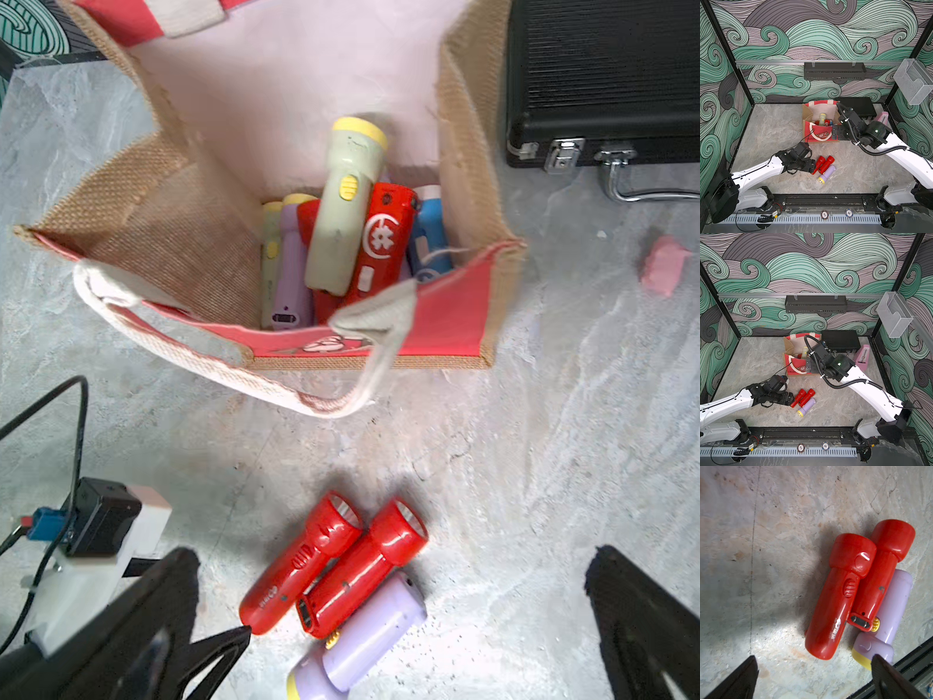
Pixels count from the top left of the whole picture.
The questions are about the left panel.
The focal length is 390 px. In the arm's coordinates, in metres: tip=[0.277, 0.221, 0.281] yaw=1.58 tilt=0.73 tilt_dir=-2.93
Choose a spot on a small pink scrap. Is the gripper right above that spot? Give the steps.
Small pink scrap: pixel (665, 267)
Where the gripper would land: (437, 487)
Error right in the image ≈ 0.203 m
Error up in the image ≈ 0.177 m
Image right, in the arm's axes = (cos(yaw), sin(yaw)) = (cos(1.58), sin(1.58)) = (-0.009, 1.000)
Image up, in the arm's axes = (-sin(yaw), cos(yaw)) = (-1.000, -0.009)
Move = error right × image right + error up × image up = 0.203 × (-0.009, 1.000) + 0.177 × (-1.000, -0.009) = (-0.179, 0.201) m
New position = tip + move = (0.277, 0.221) + (-0.179, 0.201) = (0.098, 0.422) m
Length of the move = √((-0.179)² + 0.201²) = 0.269 m
Lined up (within 0.02 m)? 0.269 ≥ 0.02, so no
